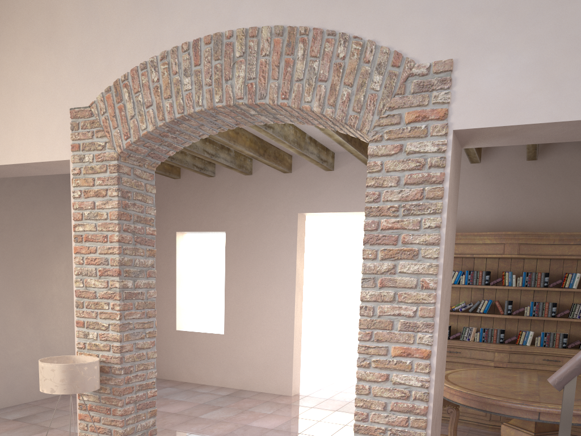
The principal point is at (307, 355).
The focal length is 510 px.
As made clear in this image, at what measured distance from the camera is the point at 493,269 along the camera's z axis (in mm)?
5315

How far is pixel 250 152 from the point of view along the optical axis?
5217mm

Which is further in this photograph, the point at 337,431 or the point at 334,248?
the point at 334,248

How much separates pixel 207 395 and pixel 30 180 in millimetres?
3040

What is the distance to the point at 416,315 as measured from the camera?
111 inches

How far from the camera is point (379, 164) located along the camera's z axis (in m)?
2.80

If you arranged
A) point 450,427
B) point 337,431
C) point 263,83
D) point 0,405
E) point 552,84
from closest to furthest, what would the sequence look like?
point 552,84 → point 263,83 → point 450,427 → point 337,431 → point 0,405

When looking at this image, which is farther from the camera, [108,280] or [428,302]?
[108,280]

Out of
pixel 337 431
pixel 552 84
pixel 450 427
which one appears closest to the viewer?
pixel 552 84

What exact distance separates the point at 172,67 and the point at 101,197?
3.24 ft

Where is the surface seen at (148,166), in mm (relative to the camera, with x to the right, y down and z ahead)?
(-1170, -1393, 3784)

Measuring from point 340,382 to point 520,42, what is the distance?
5.33 m

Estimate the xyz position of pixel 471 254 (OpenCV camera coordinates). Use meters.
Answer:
(1.64, -1.02, 5.17)

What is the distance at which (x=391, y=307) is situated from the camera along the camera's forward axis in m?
2.87

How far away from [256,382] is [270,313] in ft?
3.00

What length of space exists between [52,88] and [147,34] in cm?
89

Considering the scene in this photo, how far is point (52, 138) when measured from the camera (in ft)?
12.2

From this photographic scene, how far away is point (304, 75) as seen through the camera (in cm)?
292

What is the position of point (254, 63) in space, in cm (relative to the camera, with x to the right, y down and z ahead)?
(-31, -171, 302)

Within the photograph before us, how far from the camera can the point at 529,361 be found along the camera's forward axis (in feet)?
16.6

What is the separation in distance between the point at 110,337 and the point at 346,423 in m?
2.56

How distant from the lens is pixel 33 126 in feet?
12.4
